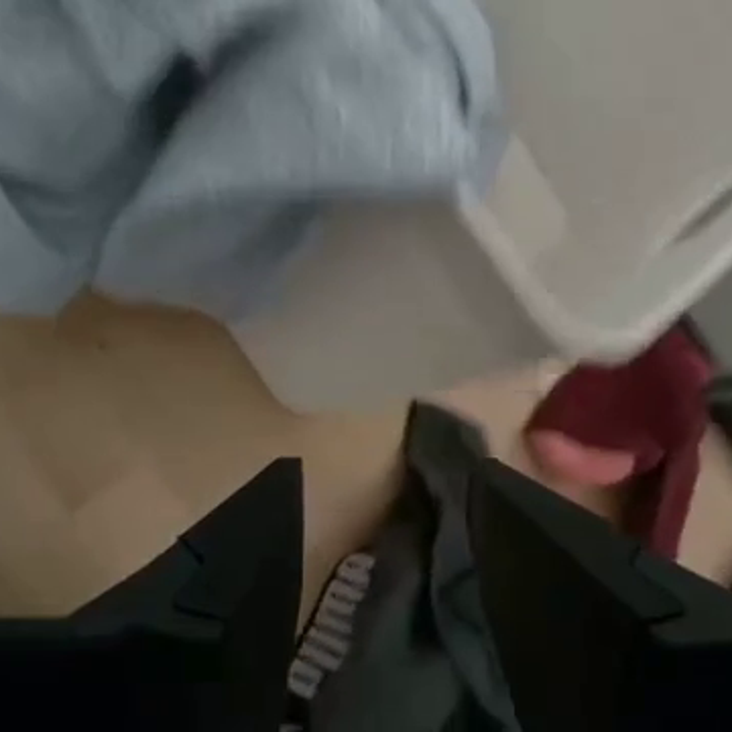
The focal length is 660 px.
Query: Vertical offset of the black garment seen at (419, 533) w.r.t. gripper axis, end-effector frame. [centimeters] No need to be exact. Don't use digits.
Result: Sixteen centimetres down.
